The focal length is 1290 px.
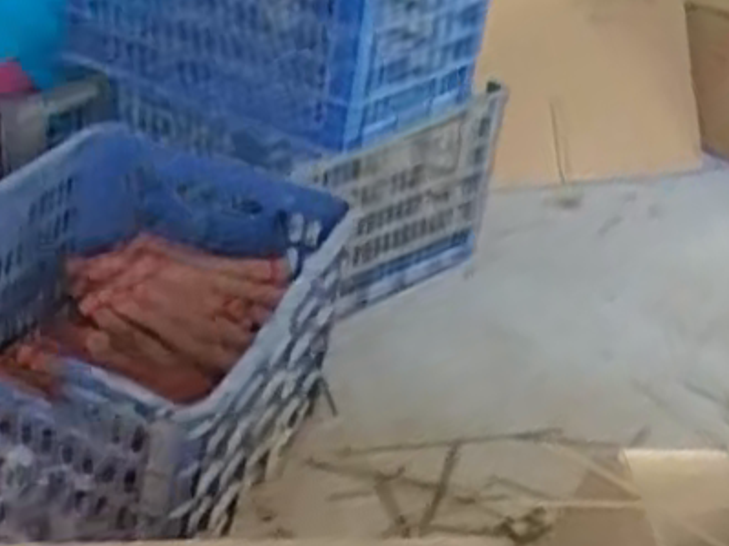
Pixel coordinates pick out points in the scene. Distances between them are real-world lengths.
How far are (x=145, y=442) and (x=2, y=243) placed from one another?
0.36 m

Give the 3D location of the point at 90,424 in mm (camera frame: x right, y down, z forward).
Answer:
(-229, 126, 1071)

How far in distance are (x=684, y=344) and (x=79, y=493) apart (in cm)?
99.9

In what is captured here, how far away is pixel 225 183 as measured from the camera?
1458 mm

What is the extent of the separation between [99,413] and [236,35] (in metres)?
0.63

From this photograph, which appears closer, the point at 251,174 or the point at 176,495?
the point at 176,495

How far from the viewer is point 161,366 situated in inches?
52.07

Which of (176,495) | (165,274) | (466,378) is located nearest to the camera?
(176,495)

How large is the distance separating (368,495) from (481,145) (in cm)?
54.4

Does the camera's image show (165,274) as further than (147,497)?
Yes

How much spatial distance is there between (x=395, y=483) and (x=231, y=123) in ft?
1.52

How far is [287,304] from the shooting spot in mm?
1179

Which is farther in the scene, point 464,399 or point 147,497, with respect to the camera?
point 464,399

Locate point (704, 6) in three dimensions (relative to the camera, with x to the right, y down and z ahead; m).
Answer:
(0.562, -0.441, 2.149)

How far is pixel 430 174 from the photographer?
5.433ft

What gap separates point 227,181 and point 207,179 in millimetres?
24

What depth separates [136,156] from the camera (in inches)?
55.85

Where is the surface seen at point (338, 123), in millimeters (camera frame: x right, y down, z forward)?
(-29, -167, 1433)

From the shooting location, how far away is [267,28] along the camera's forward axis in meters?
1.56

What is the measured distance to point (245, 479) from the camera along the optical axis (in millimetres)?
1260

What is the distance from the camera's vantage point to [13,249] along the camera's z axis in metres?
1.33

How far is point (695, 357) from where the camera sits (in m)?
1.80

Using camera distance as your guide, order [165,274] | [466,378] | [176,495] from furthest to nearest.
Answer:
1. [466,378]
2. [165,274]
3. [176,495]
